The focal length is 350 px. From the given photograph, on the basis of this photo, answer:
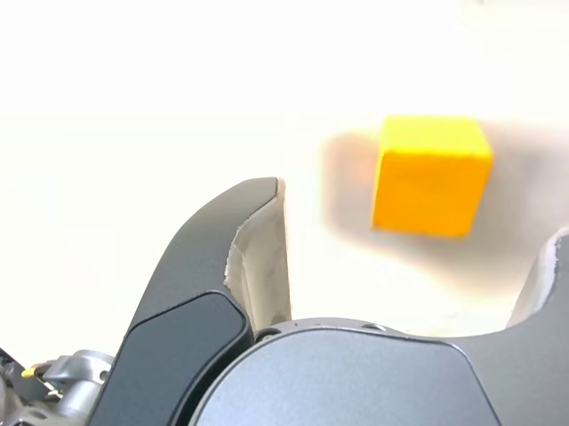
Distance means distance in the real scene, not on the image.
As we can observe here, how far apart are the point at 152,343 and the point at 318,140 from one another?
0.142 metres

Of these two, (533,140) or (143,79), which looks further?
(143,79)

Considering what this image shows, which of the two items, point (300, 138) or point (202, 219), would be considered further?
point (300, 138)

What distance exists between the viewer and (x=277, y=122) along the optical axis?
0.606ft

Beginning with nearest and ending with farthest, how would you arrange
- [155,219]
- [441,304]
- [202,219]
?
[202,219], [441,304], [155,219]

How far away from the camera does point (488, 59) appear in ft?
0.475

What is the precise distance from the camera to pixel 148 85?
192 mm

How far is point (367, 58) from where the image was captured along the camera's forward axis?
6.15 inches

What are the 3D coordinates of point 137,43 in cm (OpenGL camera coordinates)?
(-7.5, 8.9, -18.0)

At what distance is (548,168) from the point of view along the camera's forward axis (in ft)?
0.535

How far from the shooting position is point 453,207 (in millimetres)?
141

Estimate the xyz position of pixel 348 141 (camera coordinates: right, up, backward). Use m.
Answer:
(0.034, 0.037, -0.181)

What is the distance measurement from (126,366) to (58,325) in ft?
1.312

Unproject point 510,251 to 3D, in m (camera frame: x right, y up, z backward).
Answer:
(0.128, -0.021, -0.193)

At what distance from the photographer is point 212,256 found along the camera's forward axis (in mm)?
82

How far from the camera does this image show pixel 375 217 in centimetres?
15.3

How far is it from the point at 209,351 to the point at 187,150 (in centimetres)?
16.5

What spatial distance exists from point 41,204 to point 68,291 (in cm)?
10.7

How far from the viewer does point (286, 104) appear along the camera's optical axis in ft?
0.584

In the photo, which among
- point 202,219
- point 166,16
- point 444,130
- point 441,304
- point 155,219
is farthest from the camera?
point 155,219

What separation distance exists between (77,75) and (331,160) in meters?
0.154

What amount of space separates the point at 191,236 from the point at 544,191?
174 mm

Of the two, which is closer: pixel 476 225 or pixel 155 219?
pixel 476 225
